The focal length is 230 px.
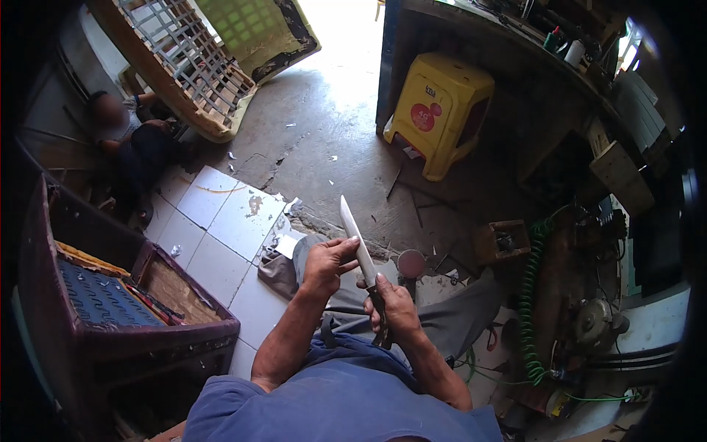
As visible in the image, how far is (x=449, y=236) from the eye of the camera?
0.897 m

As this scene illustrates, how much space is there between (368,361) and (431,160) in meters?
0.785

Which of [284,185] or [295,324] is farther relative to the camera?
[284,185]

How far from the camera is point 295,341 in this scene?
1.146ft

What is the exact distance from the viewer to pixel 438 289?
801 mm

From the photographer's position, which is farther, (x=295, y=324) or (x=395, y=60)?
(x=395, y=60)

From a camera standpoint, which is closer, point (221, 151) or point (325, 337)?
point (325, 337)

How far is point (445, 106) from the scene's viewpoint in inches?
25.65

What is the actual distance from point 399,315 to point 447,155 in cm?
72.2

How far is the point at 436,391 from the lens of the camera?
30.9 cm

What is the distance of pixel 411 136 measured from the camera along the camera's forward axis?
882 millimetres

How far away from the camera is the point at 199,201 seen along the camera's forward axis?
3.046 ft

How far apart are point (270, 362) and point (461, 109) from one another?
86.7cm

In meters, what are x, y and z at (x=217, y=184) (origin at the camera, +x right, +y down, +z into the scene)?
(-0.658, -0.207, 0.965)

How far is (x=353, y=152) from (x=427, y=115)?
1.306ft

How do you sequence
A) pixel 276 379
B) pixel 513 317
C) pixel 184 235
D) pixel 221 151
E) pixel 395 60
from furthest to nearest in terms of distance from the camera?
1. pixel 221 151
2. pixel 184 235
3. pixel 513 317
4. pixel 395 60
5. pixel 276 379

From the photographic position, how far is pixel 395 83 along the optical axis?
0.774 m

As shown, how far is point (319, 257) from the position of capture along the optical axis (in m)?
0.378

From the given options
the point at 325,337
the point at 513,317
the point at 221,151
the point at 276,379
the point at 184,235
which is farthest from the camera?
the point at 221,151

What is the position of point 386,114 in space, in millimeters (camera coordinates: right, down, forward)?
(161, -512, 934)

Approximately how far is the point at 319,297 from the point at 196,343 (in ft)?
1.400

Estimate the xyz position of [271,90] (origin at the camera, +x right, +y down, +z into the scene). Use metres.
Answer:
(-0.525, -0.906, 1.242)

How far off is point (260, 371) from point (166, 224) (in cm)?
100.2
